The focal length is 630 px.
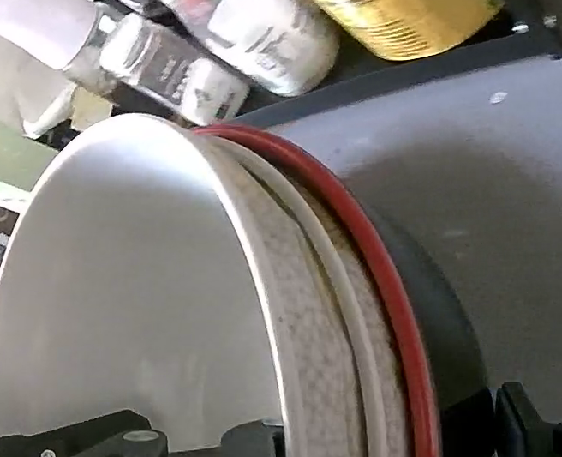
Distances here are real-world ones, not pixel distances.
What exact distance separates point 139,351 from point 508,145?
0.20 meters

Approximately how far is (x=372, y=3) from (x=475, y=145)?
8.8 centimetres

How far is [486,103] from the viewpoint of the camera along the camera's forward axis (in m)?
0.31

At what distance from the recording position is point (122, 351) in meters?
0.20

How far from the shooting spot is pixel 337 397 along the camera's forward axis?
0.315ft

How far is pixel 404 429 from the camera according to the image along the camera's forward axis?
0.333ft

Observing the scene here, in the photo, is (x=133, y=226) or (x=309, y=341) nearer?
(x=309, y=341)

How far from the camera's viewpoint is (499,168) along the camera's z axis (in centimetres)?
29.1

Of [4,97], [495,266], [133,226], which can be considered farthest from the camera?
[4,97]

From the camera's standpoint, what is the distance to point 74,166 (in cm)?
17.3

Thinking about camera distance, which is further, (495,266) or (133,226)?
(495,266)

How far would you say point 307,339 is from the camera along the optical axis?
9.6cm

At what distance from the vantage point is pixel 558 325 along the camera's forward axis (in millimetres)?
250

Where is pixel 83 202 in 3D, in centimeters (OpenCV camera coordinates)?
(-5.9, -0.7, 18.3)

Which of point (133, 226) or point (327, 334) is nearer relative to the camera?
point (327, 334)

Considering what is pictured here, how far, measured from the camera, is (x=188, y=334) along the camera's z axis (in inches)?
7.94

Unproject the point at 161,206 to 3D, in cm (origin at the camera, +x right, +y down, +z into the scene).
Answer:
(-3.5, -0.6, 18.3)

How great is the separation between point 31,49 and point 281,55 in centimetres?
16.8

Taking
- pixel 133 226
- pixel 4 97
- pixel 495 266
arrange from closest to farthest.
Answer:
pixel 133 226 → pixel 495 266 → pixel 4 97

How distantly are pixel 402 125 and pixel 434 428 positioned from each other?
10.17 inches

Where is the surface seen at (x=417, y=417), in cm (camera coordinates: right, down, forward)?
(2.2, 3.2, 10.2)

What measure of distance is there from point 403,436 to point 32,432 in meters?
0.14
